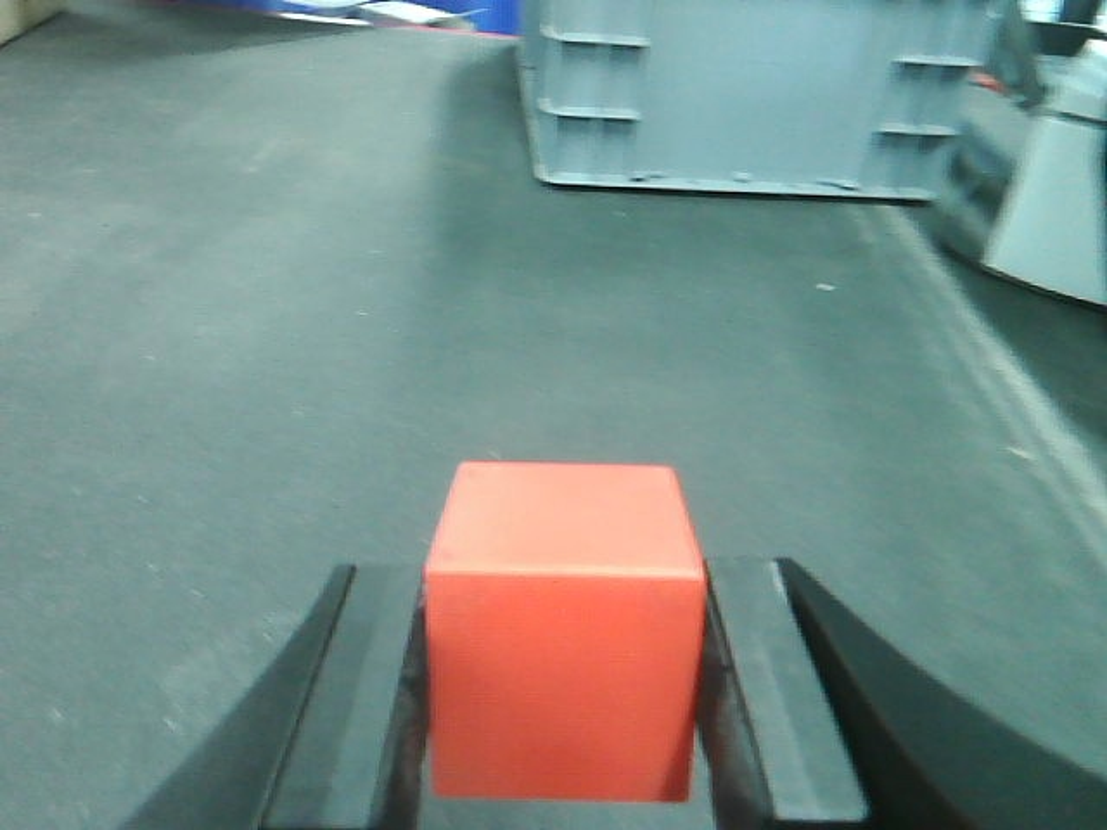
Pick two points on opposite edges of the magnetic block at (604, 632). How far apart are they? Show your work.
True size ~ 3.3 cm
Opposite edges: (426, 629), (703, 634)
Size in the image = sqrt((703 - 426)**2 + (634 - 629)**2) = 277 px
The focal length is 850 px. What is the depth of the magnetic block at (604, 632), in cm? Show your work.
Distance = focal length * true size / size in the image = 850 * 3.3 / 277 = 10.1 cm
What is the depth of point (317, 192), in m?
0.755
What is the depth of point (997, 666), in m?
0.373
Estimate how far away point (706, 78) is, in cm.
74.0
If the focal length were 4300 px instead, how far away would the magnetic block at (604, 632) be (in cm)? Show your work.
Distance = focal length * true size / size in the image = 4300 * 3.3 / 277 = 51.2 cm
